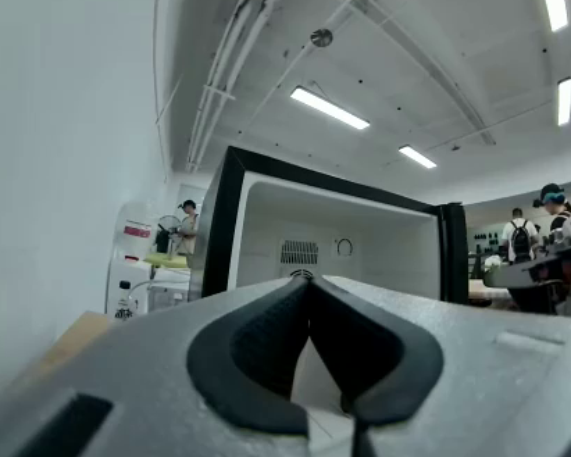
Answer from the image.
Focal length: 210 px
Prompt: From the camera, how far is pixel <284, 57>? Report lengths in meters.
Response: 2.27 metres

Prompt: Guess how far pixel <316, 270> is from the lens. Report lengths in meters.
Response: 0.48 metres

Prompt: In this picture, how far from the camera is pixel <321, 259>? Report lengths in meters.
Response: 0.49 metres

